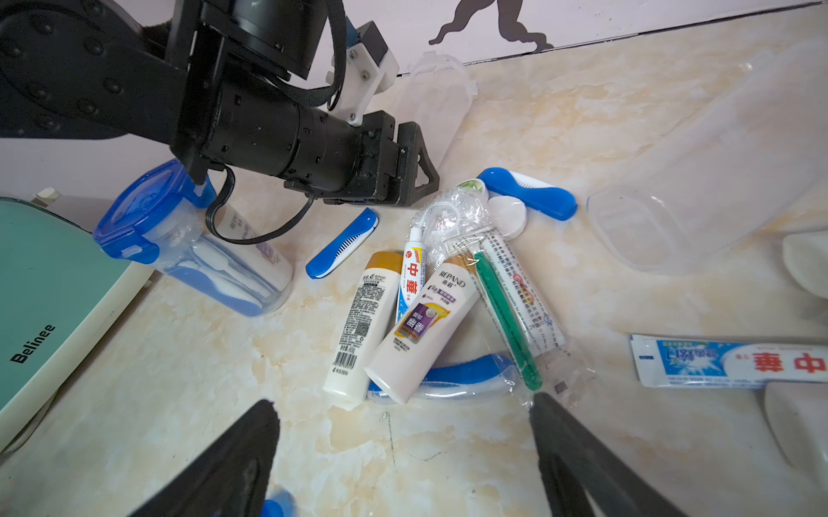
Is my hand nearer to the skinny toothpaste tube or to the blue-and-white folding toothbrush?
skinny toothpaste tube
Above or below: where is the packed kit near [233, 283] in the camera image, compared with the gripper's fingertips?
above
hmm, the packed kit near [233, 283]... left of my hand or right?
left
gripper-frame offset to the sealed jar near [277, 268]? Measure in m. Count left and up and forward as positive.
(0.137, -0.068, 0.205)
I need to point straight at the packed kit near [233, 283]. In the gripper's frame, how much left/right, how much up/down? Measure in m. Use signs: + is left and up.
(0.163, -0.063)
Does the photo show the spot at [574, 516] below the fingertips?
yes
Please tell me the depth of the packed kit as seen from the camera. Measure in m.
0.276
